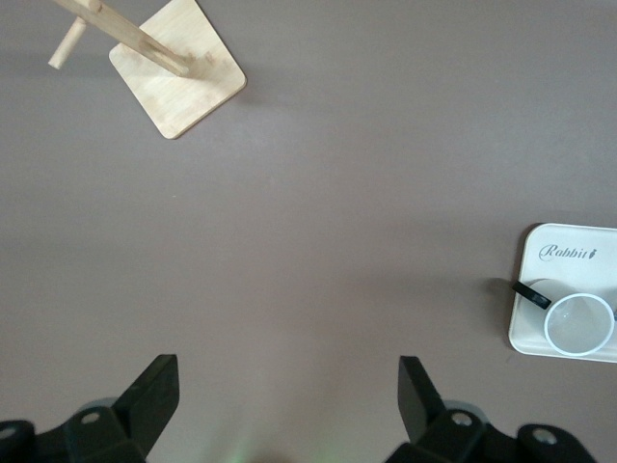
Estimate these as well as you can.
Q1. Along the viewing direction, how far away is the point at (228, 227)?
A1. 62.1 cm

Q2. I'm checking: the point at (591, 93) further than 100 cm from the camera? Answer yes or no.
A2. no

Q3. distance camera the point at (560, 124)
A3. 56.4 cm

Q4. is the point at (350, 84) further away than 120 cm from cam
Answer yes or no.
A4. no

